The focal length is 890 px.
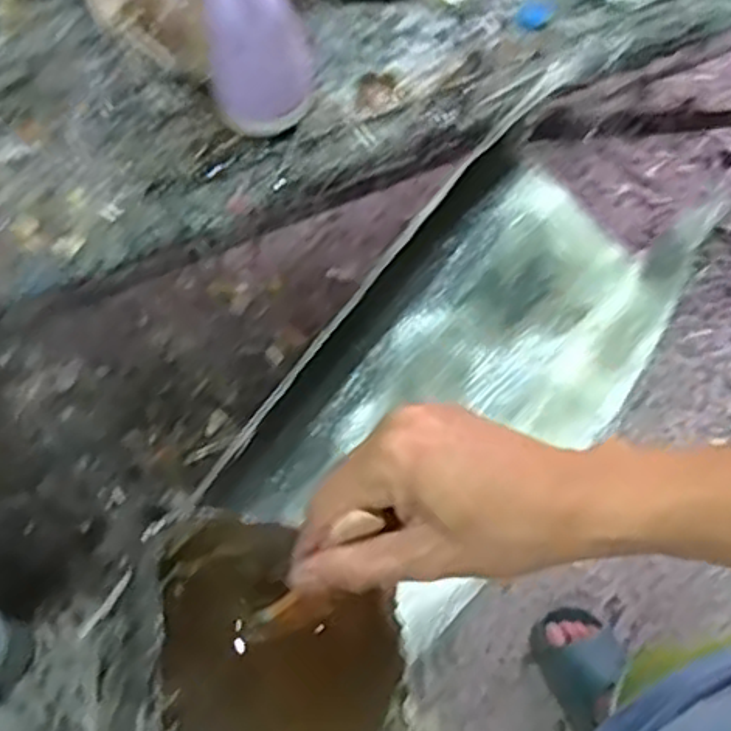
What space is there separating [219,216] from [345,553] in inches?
18.71

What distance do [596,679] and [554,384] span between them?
2.814ft

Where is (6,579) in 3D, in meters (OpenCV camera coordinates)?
(-0.535, 0.319, 1.374)

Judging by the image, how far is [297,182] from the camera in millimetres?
799

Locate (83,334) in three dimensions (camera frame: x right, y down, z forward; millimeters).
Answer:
(-461, -52, 1484)

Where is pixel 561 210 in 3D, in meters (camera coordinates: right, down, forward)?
(0.129, -0.103, 0.582)

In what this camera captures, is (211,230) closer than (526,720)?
Yes

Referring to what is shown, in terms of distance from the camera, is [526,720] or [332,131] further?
[526,720]

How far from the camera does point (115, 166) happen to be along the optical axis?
0.797 m

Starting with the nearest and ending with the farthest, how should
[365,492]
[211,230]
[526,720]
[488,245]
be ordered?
[365,492], [488,245], [211,230], [526,720]

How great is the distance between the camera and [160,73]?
82.6 centimetres

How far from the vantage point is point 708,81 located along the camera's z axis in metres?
1.688

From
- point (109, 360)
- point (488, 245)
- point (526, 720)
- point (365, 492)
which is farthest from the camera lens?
point (109, 360)

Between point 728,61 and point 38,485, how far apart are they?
145.7 cm

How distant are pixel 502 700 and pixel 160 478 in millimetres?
615

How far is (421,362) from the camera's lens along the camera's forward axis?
56.7 centimetres

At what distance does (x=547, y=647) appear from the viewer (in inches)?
51.50

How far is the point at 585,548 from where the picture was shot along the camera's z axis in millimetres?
352

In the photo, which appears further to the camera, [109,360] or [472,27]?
[109,360]

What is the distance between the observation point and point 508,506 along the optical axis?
355 mm

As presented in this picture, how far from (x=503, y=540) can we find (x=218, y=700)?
0.186 metres

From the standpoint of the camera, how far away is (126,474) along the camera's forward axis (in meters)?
1.425

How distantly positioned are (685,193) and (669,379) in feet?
1.208
